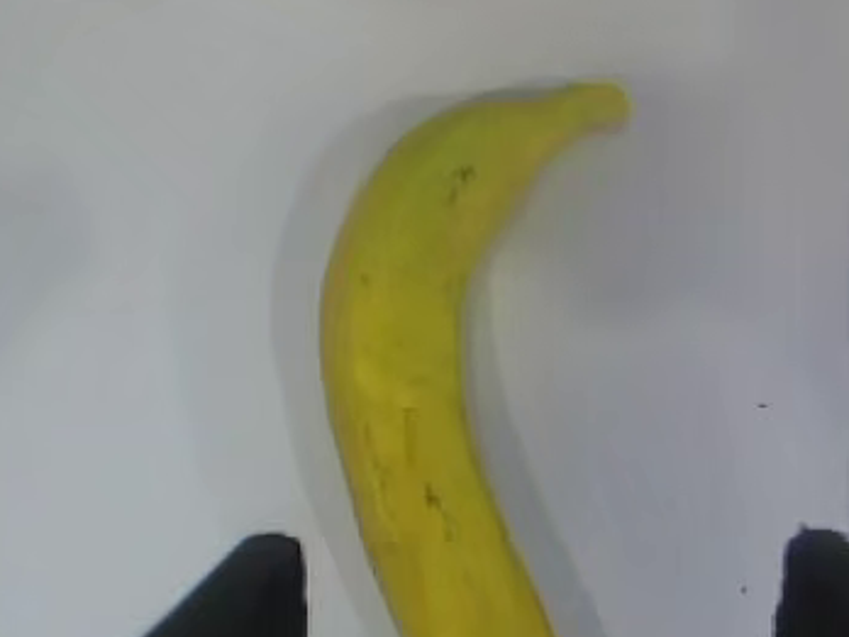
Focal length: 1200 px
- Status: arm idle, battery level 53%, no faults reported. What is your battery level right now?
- 53%
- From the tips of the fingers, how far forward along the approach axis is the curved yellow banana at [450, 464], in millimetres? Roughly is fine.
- ~146 mm
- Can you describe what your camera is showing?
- A curved yellow banana with a few dark marks lies on a pale surface, with two dark gripper tips showing at the bottom corners.
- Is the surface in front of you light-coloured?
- Yes, it is.
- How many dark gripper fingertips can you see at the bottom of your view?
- Two
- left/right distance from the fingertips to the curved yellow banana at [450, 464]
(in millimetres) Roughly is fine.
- 19 mm to the left
